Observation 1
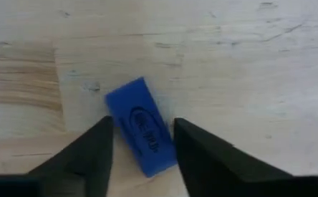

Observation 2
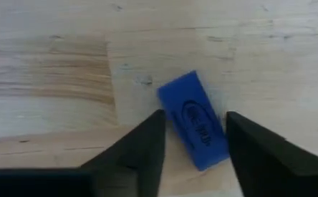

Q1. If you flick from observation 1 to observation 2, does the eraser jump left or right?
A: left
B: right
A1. B

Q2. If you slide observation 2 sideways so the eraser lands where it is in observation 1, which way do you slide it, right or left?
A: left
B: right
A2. A

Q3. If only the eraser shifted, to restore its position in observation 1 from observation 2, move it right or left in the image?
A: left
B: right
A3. A

